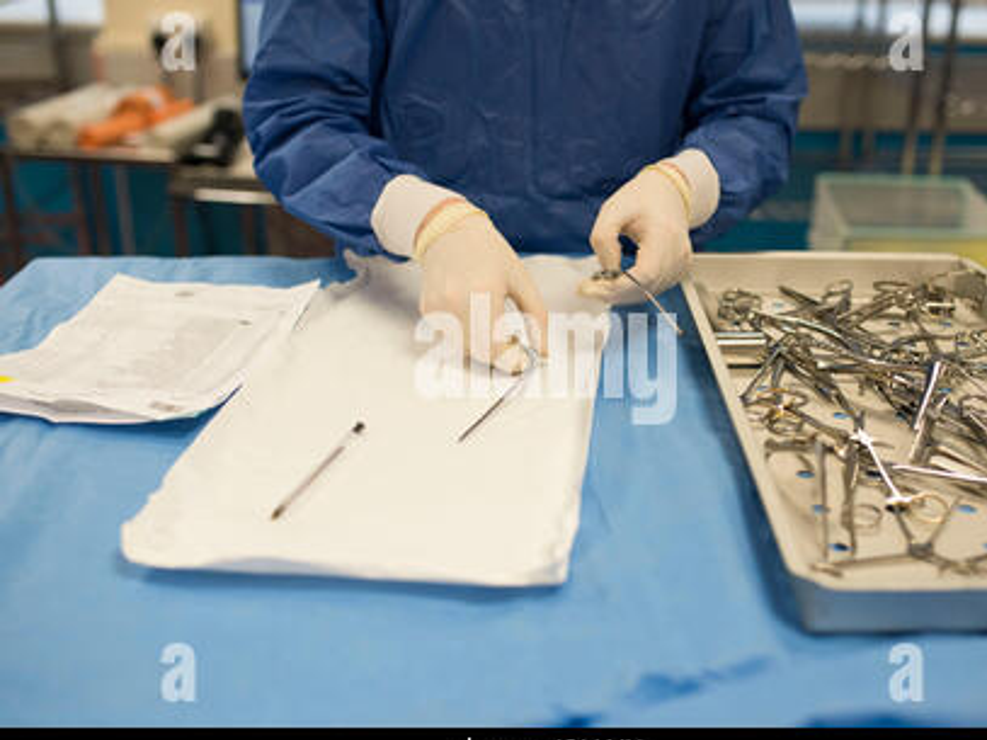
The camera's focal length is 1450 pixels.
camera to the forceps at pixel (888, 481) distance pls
roughly 1.2 m
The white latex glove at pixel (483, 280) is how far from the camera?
roughly 1.4 m
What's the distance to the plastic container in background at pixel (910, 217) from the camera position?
roughly 2.7 m
